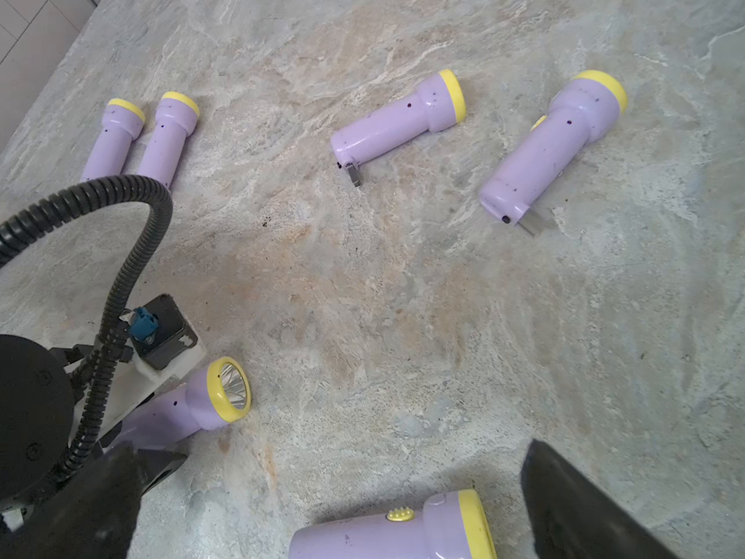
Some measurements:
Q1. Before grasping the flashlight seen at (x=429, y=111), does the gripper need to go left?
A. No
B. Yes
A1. A

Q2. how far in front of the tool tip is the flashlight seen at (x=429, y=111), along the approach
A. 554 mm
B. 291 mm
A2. B

